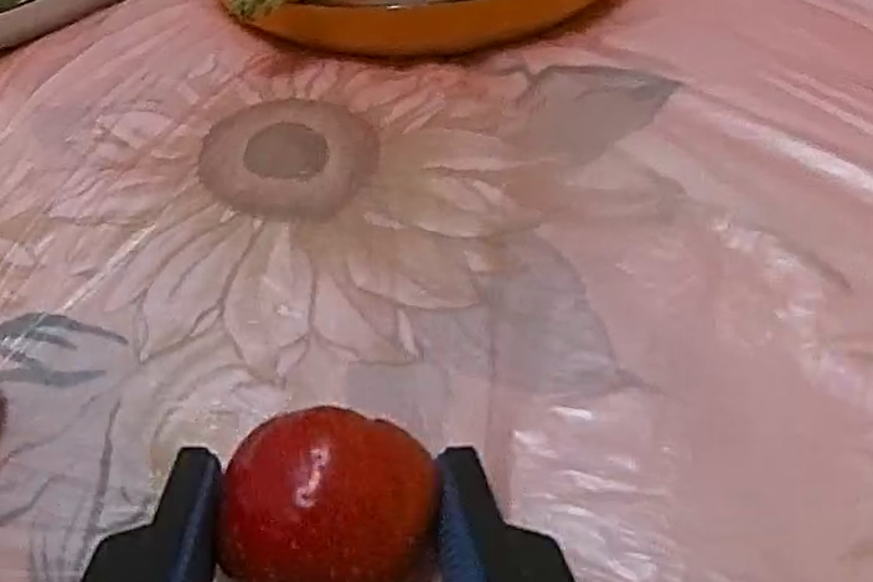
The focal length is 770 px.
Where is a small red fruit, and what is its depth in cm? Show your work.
Pixel: (330, 498)
Edges: (224, 496), (429, 530)
Size in the image = √((429 − 224)² + (530 − 496)²) = 208 px
Real size ≈ 3.0 cm
Depth = focal length × real size ÷ size in the image = 770 × 3.0 ÷ 208 = 11.1 cm
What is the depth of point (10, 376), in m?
0.167
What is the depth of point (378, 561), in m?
0.101
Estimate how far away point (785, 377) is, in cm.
13.0
